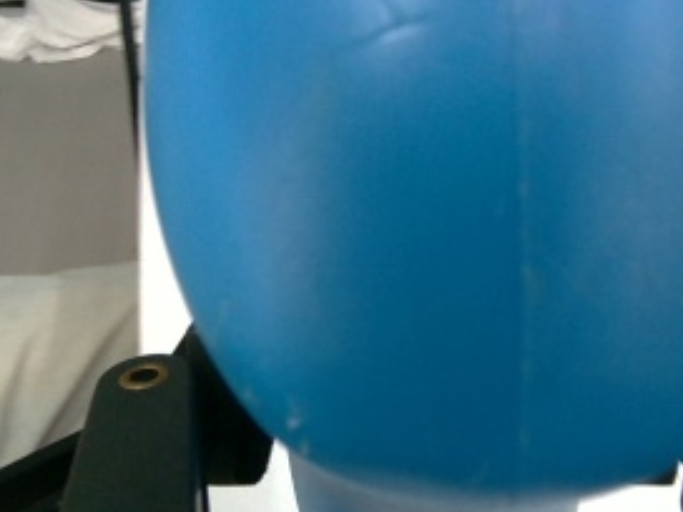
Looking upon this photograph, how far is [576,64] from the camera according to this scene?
0.141 feet

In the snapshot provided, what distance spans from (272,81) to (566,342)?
3.5 cm

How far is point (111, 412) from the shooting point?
0.070 meters

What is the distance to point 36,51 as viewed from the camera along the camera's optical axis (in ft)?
5.603

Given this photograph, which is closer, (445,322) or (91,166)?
(445,322)

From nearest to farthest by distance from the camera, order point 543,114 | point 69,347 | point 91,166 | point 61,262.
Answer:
point 543,114, point 69,347, point 61,262, point 91,166

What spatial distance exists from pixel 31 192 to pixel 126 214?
0.261m

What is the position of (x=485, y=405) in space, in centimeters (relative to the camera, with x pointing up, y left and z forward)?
(-1.4, -1.4, 5.1)

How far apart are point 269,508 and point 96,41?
1832mm

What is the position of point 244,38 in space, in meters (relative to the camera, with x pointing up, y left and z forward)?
(0.019, 0.008, 0.048)

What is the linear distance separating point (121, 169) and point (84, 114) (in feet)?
0.928

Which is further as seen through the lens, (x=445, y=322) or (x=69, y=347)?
(x=69, y=347)

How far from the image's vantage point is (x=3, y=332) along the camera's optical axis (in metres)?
0.444

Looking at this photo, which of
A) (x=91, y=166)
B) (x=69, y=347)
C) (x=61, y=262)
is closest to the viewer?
(x=69, y=347)

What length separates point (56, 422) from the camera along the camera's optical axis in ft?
1.467

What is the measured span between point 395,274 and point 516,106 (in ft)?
0.057

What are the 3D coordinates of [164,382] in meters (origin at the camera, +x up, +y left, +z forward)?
(-0.018, 0.024, 0.077)

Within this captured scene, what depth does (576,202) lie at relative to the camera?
0.148 feet

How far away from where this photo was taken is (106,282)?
1.586 feet

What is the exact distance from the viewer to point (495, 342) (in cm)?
4.9

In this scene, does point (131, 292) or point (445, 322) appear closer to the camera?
point (445, 322)

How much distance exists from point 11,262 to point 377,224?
52.70 inches

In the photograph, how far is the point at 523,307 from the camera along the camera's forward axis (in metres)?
0.048
